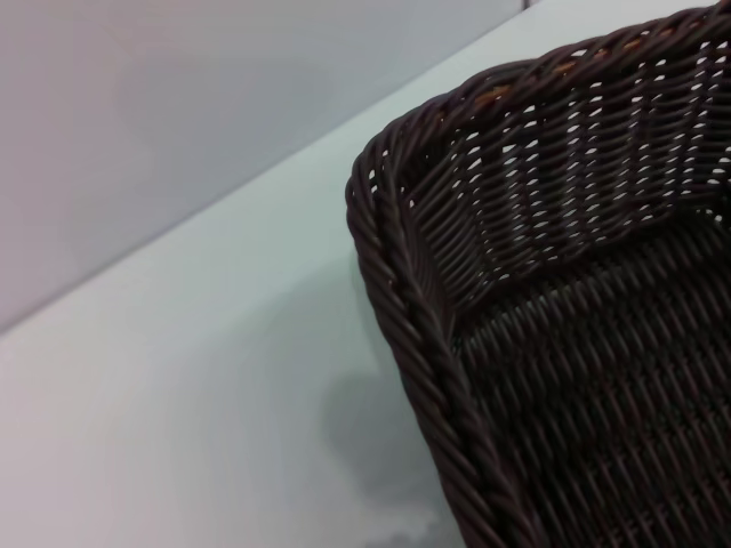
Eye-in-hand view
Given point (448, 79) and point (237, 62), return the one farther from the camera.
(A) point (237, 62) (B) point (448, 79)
B
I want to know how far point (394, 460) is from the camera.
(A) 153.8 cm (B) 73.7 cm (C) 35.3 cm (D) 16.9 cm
C
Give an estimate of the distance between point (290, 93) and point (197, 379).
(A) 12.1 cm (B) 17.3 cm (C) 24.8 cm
B
